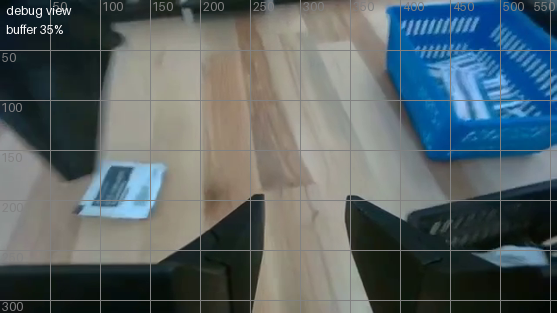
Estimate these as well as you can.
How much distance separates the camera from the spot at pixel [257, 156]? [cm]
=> 23.2 cm
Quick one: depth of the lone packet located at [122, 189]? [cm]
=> 21.5 cm
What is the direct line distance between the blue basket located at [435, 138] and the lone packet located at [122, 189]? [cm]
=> 23.7 cm
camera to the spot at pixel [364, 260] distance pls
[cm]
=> 8.8 cm
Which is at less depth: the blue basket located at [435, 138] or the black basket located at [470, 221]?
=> the black basket
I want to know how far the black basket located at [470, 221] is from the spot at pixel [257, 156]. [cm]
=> 15.0 cm
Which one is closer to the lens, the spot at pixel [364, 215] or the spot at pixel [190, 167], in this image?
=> the spot at pixel [364, 215]
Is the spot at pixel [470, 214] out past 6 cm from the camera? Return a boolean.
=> true
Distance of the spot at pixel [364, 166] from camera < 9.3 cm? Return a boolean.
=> false
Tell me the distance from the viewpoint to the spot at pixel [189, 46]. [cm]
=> 33.2 cm
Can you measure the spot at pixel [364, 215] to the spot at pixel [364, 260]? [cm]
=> 1.4 cm
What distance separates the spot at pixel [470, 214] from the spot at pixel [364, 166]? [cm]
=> 8.5 cm
